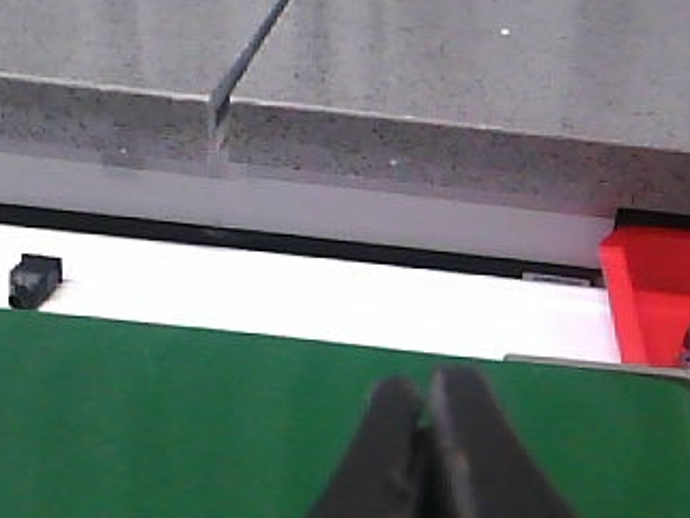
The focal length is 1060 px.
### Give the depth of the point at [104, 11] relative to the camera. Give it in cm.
65.2

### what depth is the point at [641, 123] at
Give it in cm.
56.1

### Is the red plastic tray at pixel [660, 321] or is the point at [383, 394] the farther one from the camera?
red plastic tray at pixel [660, 321]

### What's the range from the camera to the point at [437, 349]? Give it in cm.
53.6

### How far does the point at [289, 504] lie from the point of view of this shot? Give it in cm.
34.5

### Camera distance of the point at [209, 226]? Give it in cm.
61.2

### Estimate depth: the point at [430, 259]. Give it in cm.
60.5

